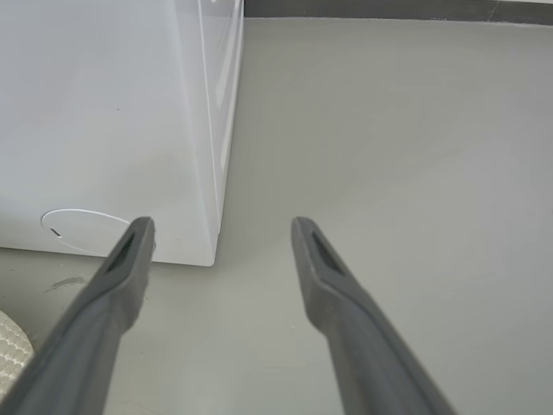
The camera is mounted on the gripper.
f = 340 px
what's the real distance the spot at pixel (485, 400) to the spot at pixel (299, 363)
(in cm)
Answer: about 18.1 cm
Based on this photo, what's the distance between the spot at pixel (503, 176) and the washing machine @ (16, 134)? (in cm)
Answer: about 59.1 cm
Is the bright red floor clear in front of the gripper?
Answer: The floor is grey, not red, and it is mostly clear in front of the gripper.
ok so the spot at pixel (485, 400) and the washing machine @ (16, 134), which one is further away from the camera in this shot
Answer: the spot at pixel (485, 400)
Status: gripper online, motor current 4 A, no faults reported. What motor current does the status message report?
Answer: 4 A
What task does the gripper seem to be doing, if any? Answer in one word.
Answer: Unclear
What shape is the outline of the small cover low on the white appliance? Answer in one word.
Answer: Oval
